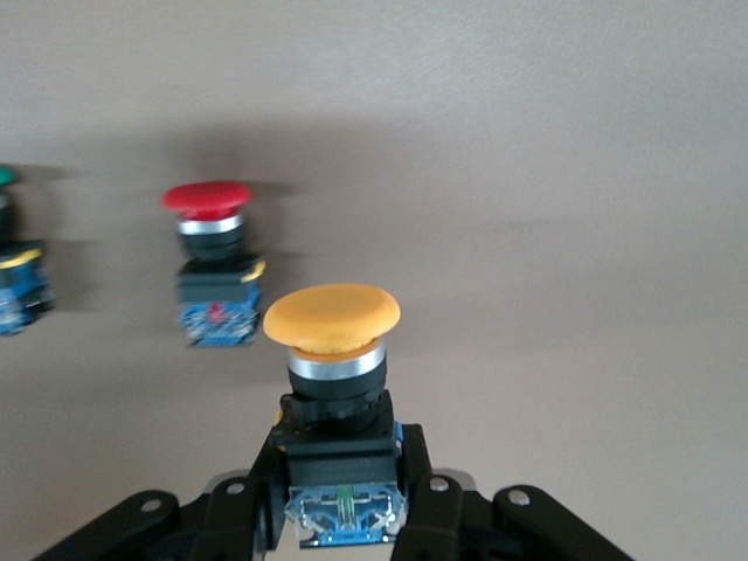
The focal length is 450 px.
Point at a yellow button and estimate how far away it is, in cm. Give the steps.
Pixel: (329, 318)
Opposite edges: (264, 319), (397, 319)
Apparent size = 397 - 264 = 133 px
True size ≈ 3.9 cm
Depth = focal length * true size / apparent size = 450 * 3.9 / 133 = 13.2 cm
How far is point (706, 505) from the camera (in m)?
0.327
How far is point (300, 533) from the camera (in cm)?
13.9
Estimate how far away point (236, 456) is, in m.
0.287
